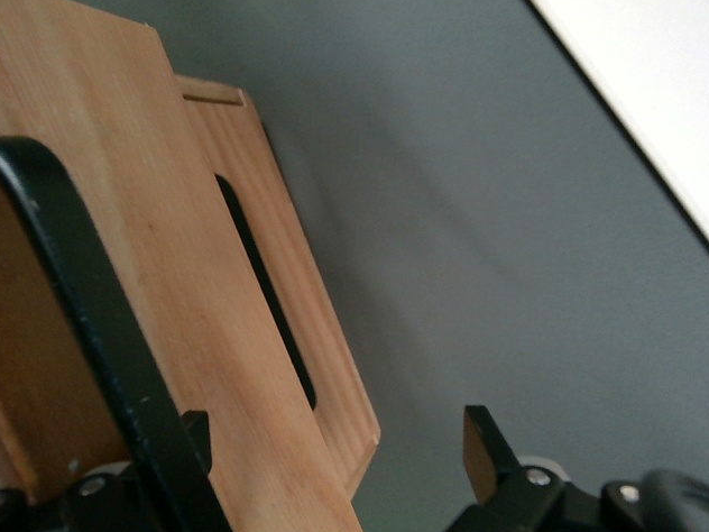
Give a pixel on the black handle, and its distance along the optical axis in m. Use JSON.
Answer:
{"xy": [80, 299], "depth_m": 0.085}

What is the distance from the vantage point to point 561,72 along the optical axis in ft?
0.94

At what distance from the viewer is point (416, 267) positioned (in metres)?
0.36

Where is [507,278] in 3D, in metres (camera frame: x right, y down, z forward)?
(0.120, 0.010, 0.336)

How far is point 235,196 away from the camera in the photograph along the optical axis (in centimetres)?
29.5

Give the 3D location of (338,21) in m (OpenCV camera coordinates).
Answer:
(-0.012, -0.189, 0.331)

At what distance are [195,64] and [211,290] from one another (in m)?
0.29

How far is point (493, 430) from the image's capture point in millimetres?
119

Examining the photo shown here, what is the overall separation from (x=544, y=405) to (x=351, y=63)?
31.6cm

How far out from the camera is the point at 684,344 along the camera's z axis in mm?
302

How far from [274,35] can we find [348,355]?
0.28 meters

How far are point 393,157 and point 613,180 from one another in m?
0.16

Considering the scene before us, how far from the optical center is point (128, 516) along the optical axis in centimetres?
7.8

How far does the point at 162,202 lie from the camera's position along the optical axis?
0.16 meters

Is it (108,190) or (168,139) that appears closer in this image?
(108,190)

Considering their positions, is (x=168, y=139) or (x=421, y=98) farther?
(x=421, y=98)

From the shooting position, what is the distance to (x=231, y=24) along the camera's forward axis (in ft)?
1.19

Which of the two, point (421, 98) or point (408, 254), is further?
point (408, 254)
